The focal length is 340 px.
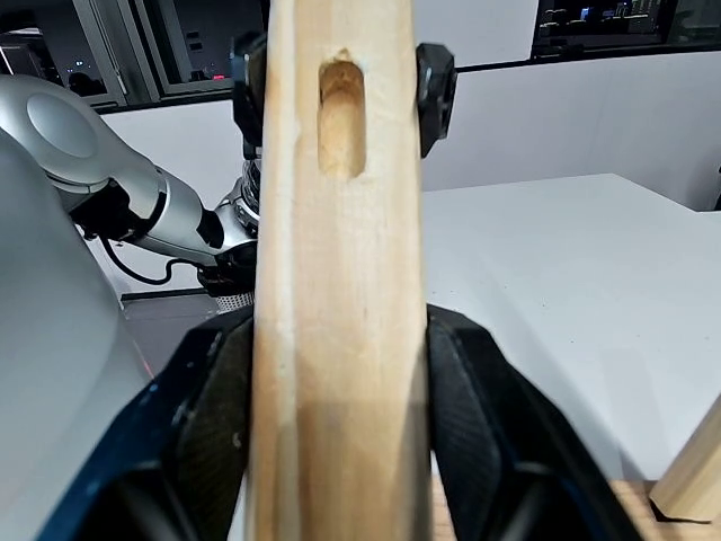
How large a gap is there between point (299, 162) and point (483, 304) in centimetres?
43.2

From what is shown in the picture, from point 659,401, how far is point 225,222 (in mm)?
470

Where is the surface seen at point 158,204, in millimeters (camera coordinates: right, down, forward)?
(-176, -77, 310)

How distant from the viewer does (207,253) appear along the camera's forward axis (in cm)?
36.0

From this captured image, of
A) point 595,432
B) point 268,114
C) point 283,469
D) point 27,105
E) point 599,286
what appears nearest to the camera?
point 283,469

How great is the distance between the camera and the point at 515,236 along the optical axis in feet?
2.017

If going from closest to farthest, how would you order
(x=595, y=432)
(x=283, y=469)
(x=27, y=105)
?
(x=283, y=469) → (x=27, y=105) → (x=595, y=432)

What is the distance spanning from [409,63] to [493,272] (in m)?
0.485

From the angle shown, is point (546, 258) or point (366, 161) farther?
point (546, 258)

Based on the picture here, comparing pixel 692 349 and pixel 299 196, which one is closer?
pixel 299 196

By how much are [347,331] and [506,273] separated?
504 mm

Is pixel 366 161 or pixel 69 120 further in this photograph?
pixel 69 120

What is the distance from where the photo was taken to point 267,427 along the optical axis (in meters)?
0.074

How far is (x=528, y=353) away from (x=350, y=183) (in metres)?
0.380

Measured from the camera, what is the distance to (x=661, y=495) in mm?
229

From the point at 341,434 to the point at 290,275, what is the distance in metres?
0.038

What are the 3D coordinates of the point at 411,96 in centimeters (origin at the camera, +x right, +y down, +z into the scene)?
(1.5, -5.1, 9.0)

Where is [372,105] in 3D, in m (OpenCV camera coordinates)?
(0.005, -0.048, 0.088)

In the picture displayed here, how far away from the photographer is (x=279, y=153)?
0.089 meters

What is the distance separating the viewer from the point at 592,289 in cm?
47.2

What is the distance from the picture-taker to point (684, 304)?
1.399 feet

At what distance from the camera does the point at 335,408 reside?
75mm

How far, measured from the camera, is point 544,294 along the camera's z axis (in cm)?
47.5
